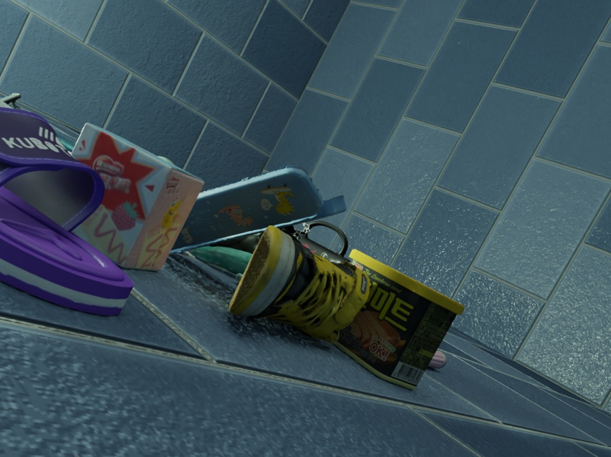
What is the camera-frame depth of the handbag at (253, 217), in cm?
94.7
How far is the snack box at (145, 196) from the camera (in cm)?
57.9
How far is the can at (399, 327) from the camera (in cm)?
70.3
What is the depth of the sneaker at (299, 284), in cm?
62.0
